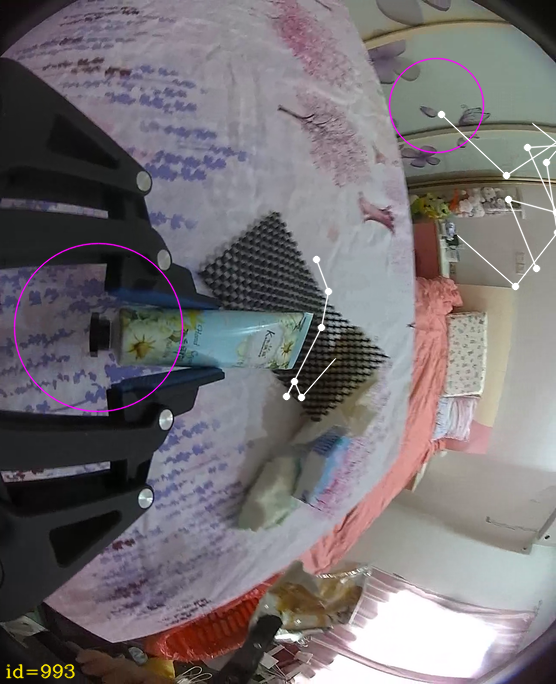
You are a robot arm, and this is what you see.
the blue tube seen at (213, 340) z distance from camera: 106 millimeters
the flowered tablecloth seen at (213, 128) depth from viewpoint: 127 millimeters
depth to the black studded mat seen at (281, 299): 187 millimeters
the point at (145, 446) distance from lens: 64 millimeters
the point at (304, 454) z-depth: 191 millimeters
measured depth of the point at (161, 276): 75 millimeters
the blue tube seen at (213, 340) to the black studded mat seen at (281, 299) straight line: 92 millimeters
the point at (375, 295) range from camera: 284 millimeters
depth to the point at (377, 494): 1172 millimeters
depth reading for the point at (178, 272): 83 millimeters
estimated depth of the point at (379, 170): 276 millimeters
